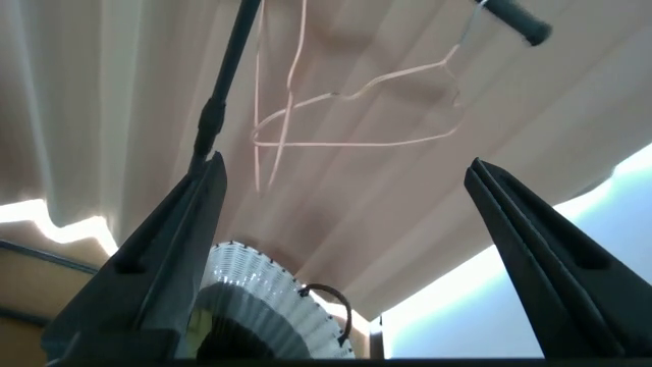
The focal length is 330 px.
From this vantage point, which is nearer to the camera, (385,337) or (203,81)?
(203,81)

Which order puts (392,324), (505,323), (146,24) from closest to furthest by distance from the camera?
(146,24), (505,323), (392,324)

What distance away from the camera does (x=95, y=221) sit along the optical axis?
1.03 m

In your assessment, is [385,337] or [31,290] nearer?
[31,290]

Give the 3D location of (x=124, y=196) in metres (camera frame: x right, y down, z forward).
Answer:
(-0.584, 0.034, 0.969)

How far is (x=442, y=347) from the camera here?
0.99m

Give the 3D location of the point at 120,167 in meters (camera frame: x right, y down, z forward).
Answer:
(-0.554, -0.046, 0.901)

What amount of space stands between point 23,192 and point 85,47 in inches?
22.62

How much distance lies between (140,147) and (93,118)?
12.4cm

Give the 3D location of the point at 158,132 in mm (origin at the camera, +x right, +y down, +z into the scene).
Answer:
(-404, -129, 810)

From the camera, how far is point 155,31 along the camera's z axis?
632 millimetres

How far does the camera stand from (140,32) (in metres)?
0.64

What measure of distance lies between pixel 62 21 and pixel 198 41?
232 mm

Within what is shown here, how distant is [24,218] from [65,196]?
0.436ft

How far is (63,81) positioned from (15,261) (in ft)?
1.82

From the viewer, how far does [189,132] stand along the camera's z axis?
80.0 centimetres

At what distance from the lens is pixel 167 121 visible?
0.79 metres

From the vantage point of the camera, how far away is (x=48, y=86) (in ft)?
2.29

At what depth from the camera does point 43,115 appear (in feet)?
2.49

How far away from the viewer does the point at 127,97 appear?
28.96 inches

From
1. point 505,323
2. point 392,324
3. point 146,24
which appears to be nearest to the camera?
point 146,24

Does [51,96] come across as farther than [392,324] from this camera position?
No

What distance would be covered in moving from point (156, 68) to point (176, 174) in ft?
1.03
